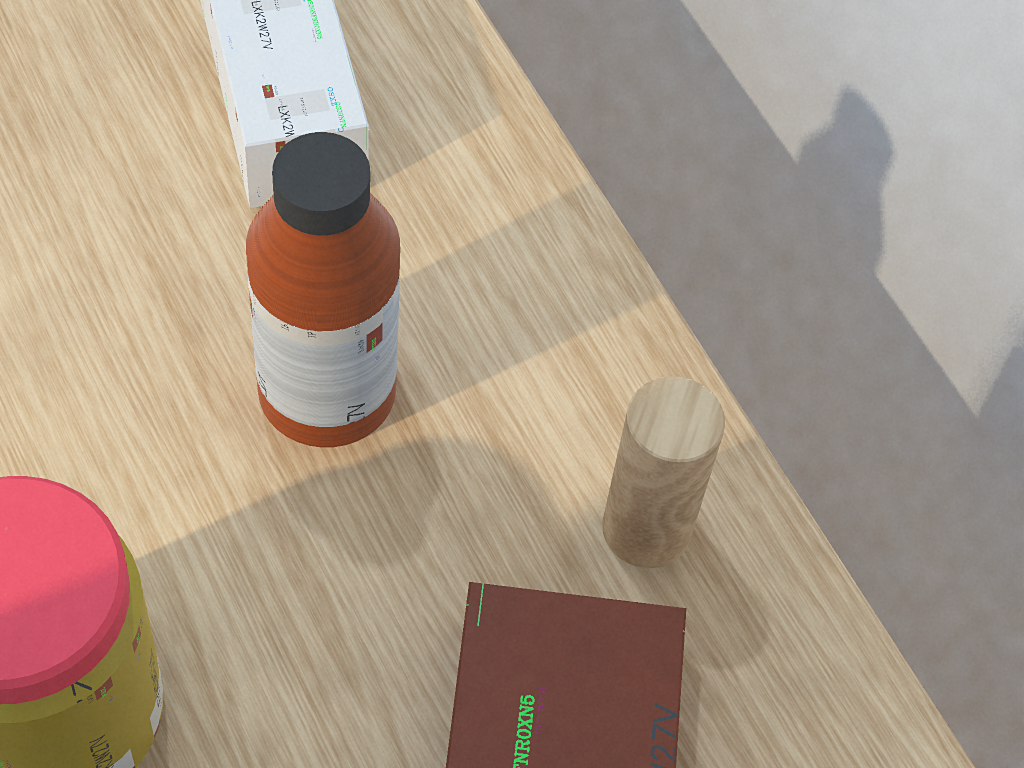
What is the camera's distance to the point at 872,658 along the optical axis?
0.705 m

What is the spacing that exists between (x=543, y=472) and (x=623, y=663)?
92mm

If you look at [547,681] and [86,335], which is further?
[86,335]

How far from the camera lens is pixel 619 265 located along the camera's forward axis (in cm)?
78.1

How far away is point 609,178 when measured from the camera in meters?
1.108

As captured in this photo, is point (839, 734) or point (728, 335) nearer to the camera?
point (839, 734)

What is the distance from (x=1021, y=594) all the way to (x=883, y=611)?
0.140 m

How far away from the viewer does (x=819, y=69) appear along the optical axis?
0.851 metres

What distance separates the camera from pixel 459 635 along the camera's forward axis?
700 millimetres

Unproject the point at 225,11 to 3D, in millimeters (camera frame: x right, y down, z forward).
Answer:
(-108, -140, 780)

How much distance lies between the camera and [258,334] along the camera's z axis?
27.21 inches

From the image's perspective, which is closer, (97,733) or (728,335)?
(97,733)

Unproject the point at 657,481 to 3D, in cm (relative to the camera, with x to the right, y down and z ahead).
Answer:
(4.7, 3.1, 66.3)

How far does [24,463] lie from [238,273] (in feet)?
0.353

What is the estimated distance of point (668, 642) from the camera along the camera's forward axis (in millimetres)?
672

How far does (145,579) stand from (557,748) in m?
0.156

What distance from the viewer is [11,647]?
0.578 m
